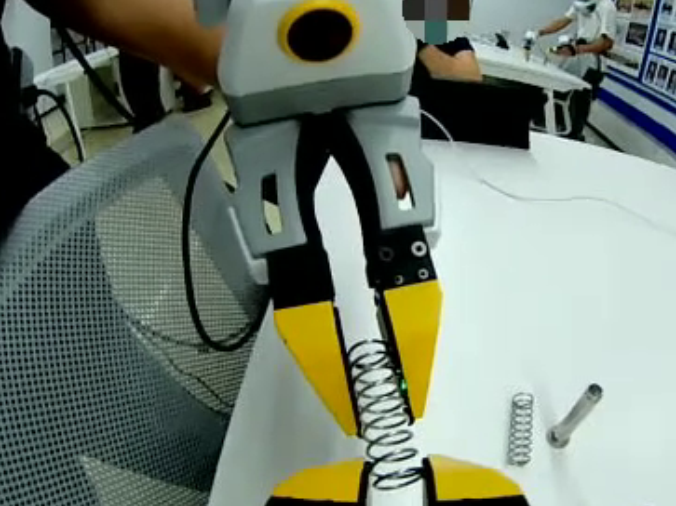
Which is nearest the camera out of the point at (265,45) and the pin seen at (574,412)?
point at (265,45)
